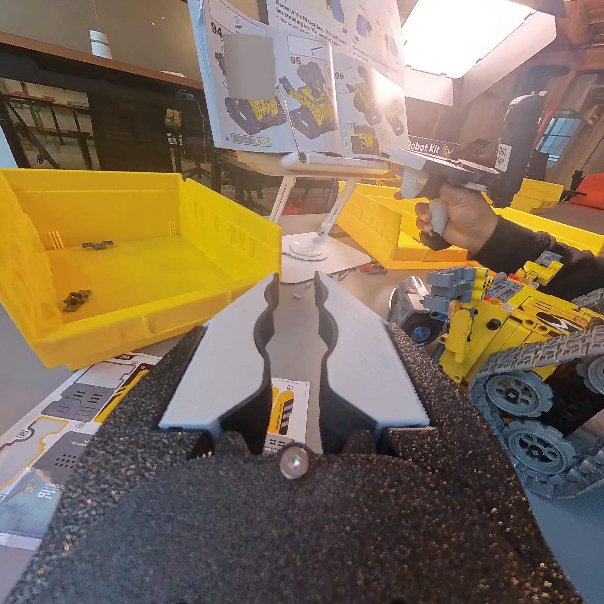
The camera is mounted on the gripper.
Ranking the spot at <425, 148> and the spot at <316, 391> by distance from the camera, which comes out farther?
spot at <425, 148>
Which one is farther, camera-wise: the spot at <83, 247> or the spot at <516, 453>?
spot at <83, 247>
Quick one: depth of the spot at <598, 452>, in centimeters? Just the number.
15
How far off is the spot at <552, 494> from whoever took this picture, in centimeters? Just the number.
17
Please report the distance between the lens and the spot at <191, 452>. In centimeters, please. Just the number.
6
